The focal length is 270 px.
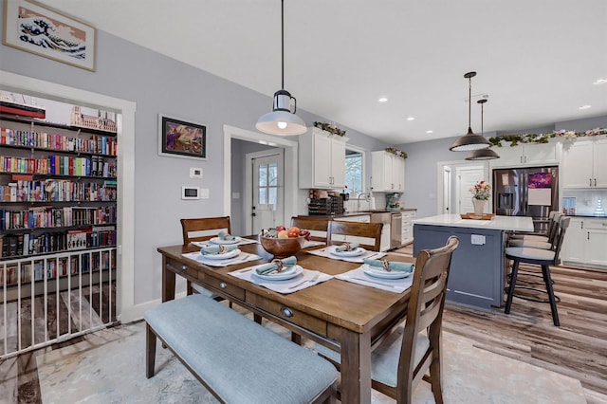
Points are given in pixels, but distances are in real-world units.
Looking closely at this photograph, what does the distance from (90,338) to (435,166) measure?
686 cm

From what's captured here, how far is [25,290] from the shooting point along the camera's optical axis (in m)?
3.21

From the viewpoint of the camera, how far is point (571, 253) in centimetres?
462

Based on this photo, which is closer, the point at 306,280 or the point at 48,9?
the point at 306,280

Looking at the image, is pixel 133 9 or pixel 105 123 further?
pixel 105 123

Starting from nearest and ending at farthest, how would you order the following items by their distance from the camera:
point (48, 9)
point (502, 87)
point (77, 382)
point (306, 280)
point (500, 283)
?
point (306, 280) < point (77, 382) < point (48, 9) < point (500, 283) < point (502, 87)

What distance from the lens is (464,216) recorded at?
3814 millimetres

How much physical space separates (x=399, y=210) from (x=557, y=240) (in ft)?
11.7

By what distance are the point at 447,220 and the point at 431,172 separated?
3.51 metres

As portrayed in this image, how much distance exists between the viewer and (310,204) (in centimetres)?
453

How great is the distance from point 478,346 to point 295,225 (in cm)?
180

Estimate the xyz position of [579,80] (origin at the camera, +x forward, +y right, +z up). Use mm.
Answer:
(3293, 3406, 1502)

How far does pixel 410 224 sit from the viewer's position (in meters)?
6.40

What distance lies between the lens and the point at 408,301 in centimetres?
114

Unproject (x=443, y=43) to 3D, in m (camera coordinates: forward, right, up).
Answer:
(2.54, 1.33, 1.51)

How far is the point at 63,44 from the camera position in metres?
2.17

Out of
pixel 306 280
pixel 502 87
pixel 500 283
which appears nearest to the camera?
pixel 306 280

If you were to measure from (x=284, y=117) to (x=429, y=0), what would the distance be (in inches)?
56.4

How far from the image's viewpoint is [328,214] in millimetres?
4441

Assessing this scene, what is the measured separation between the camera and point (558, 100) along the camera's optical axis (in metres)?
3.95

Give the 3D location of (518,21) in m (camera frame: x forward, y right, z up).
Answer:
(2.24, 1.80, 1.51)

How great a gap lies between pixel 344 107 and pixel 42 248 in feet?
15.0

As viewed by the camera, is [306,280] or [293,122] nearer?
[306,280]
